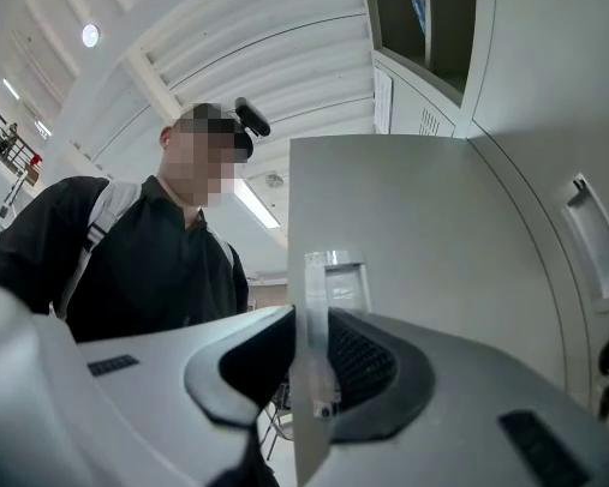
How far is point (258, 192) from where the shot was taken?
2.448 meters

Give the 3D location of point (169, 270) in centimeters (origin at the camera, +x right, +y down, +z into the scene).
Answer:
(-23.8, 5.3, 28.8)

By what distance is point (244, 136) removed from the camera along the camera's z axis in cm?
31.0

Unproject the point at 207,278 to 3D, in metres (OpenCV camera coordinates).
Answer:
(-0.199, 0.075, 0.354)

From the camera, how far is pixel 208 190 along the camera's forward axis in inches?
12.88

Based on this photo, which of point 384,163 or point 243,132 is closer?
point 384,163

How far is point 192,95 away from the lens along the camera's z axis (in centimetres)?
122.9

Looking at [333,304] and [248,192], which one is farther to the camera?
[248,192]

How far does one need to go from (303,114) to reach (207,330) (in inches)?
75.65

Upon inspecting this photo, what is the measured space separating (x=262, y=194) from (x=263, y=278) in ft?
9.877

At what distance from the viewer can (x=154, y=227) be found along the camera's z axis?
0.903 ft

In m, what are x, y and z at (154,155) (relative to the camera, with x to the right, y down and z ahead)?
(-1.832, -0.994, 1.694)

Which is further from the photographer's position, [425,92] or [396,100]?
[396,100]

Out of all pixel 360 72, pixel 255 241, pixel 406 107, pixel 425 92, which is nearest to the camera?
pixel 425 92

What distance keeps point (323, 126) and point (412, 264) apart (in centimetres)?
193.8

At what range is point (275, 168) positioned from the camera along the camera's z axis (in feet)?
6.886

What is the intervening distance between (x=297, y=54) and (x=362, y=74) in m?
0.589

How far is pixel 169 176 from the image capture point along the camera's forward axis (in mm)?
301

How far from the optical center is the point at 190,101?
4.188 ft

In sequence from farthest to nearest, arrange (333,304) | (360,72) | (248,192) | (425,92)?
(248,192)
(360,72)
(425,92)
(333,304)

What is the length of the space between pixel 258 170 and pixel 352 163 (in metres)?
2.221

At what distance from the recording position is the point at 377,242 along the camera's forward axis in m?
0.123

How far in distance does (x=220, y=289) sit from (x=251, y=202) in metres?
1.896
